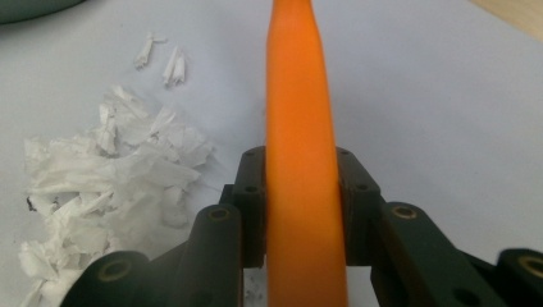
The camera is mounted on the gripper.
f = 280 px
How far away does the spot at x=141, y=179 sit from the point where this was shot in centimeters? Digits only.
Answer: 15.7
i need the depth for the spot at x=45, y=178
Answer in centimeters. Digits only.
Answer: 15.9
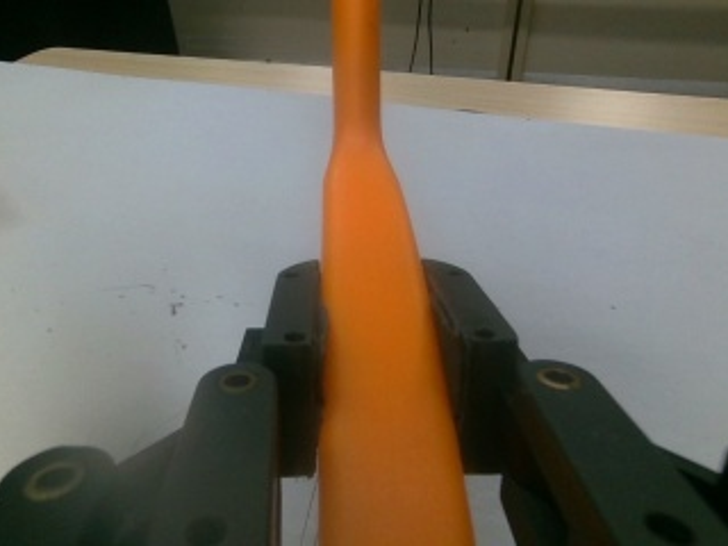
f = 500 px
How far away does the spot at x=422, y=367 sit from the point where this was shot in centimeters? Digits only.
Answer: 8.6
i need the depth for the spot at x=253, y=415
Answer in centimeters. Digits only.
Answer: 6.3
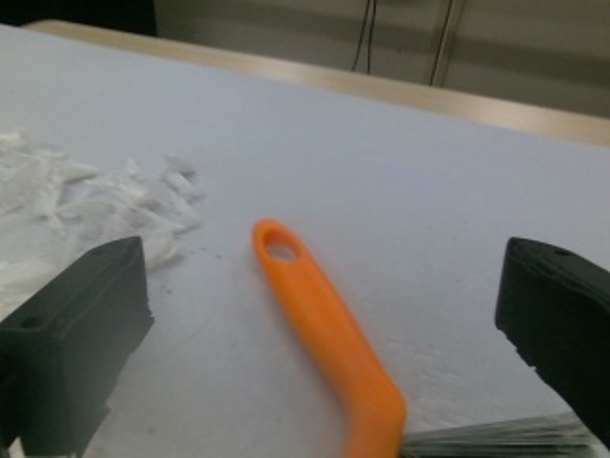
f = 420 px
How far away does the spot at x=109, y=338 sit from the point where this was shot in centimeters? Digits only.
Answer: 7.5
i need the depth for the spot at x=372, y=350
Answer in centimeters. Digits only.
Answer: 17.1
